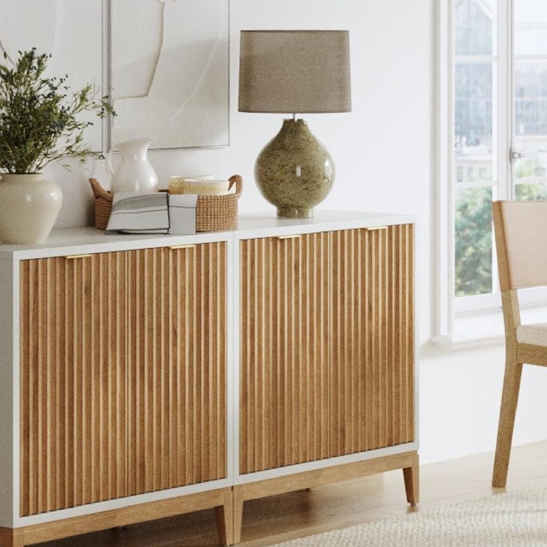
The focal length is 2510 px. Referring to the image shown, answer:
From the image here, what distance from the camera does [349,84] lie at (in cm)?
749

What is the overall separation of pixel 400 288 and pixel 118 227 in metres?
1.23

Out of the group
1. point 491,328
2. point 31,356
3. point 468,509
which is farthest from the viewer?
point 491,328

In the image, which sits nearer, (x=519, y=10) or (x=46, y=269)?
(x=46, y=269)

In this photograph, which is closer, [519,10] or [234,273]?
[234,273]

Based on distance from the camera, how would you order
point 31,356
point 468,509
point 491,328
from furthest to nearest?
point 491,328 > point 468,509 > point 31,356

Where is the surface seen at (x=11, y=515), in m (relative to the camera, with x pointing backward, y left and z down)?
(-6.21, 0.64, 0.60)

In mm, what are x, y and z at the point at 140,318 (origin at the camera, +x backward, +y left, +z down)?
(-6594, 349, 119)

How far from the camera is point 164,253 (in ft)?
21.9

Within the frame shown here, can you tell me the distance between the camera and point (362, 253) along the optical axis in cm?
746

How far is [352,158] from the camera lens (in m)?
8.30

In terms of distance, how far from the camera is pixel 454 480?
8.23 m

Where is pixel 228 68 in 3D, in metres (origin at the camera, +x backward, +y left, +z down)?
(-7.68, 0.14, -0.63)

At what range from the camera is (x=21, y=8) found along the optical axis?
22.4ft

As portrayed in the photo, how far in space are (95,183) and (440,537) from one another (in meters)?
1.38

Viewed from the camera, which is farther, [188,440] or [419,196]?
[419,196]

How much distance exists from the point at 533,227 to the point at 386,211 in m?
0.60

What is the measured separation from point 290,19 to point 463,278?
166 centimetres

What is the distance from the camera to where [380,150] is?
8.43 m

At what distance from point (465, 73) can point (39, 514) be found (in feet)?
10.9

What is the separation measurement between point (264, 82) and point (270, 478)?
3.81 feet

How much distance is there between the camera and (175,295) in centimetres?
672

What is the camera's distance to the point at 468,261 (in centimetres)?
926
